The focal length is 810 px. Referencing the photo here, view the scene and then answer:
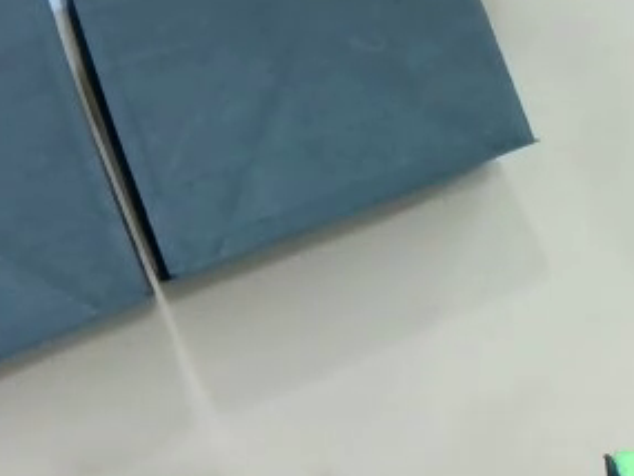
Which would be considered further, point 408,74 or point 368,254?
point 368,254

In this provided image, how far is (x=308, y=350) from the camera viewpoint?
0.448 metres

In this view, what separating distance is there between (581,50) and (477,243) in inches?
6.80

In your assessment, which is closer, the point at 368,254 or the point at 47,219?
the point at 47,219

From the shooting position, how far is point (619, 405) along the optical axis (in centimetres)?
45.7

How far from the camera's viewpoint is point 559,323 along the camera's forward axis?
0.470 metres

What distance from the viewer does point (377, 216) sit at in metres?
0.478

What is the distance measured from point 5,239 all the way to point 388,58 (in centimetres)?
21.8

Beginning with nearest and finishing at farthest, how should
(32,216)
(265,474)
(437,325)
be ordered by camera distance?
(32,216) → (265,474) → (437,325)

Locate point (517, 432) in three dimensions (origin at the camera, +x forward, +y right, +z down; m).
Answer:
(0.446, 0.115, 0.112)

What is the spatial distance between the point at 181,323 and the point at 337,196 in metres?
0.115

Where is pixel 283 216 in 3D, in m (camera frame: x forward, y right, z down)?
(0.405, -0.017, -0.011)

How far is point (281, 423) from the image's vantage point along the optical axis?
43.3 cm

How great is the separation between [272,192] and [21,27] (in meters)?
0.155

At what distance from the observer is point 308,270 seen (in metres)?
0.463

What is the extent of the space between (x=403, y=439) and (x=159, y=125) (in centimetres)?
21.4

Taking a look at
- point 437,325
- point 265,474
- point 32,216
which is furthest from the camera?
point 437,325

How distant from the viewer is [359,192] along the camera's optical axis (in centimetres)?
41.4

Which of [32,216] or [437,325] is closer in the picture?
[32,216]

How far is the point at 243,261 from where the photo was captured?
0.460 metres

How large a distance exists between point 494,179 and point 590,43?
0.139m

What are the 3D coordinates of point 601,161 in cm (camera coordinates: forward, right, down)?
(51.0, 18.8, -5.2)

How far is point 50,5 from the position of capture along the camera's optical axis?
39.0 cm
